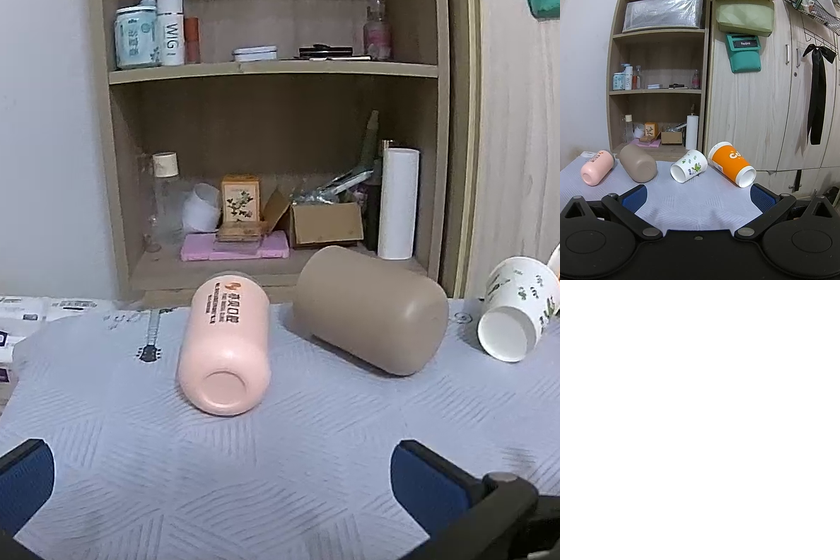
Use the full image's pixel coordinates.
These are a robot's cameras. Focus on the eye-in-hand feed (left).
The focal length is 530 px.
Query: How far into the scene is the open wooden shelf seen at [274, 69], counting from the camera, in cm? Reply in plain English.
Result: About 64.7 cm.
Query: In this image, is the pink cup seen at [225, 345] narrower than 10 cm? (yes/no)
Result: Yes
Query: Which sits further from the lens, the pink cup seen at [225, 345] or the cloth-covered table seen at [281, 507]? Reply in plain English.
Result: The pink cup is the more distant one.
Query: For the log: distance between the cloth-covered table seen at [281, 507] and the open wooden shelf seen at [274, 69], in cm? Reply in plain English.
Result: It comes to 57.8 cm.
